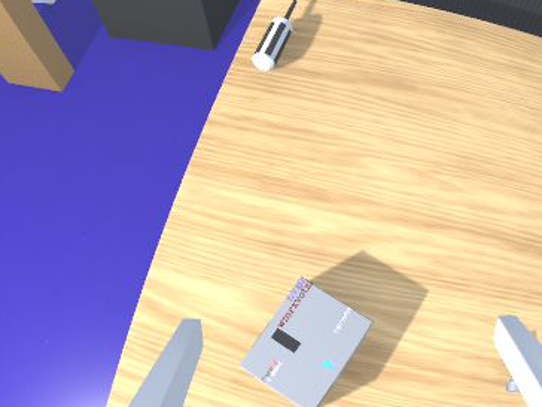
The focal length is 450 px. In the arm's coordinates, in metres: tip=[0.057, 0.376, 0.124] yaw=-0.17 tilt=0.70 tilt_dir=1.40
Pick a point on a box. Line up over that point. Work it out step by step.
Box: at (305, 345)
Spot straight below the gripper: (328, 361)
Error right in the picture ~ -0.015 m
Error up in the picture ~ 0.011 m
Picture right, in the arm's axes = (cos(yaw), sin(yaw)) = (cos(-0.17), sin(-0.17)) = (0.986, -0.169)
Picture up, in the arm's axes = (-sin(yaw), cos(yaw)) = (0.169, 0.986)
Move = error right * picture right + error up * picture up = -0.015 * (0.986, -0.169) + 0.011 * (0.169, 0.986) = (-0.013, 0.013) m
New position = tip + move = (0.057, 0.376) + (-0.013, 0.013) = (0.044, 0.389) m
Distance to move = sqrt((-0.013)**2 + 0.013**2) = 0.018 m
Lined up to begin with (within 0.02 m)? 0.018 < 0.02, so yes
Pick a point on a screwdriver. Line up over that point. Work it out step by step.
Screwdriver: at (274, 40)
Spot straight below the gripper: (328, 361)
Error right in the picture ~ -0.046 m
Error up in the picture ~ 0.268 m
Picture right, in the arm's axes = (cos(yaw), sin(yaw)) = (cos(-0.17), sin(-0.17)) = (0.986, -0.169)
Picture up, in the arm's axes = (-sin(yaw), cos(yaw)) = (0.169, 0.986)
Move = error right * picture right + error up * picture up = -0.046 * (0.986, -0.169) + 0.268 * (0.169, 0.986) = (0.000, 0.272) m
New position = tip + move = (0.057, 0.376) + (0.000, 0.272) = (0.057, 0.648) m
Distance to move = sqrt(0.000**2 + 0.272**2) = 0.272 m
Lined up to begin with (within 0.02 m)? 0.272 >= 0.02, so no
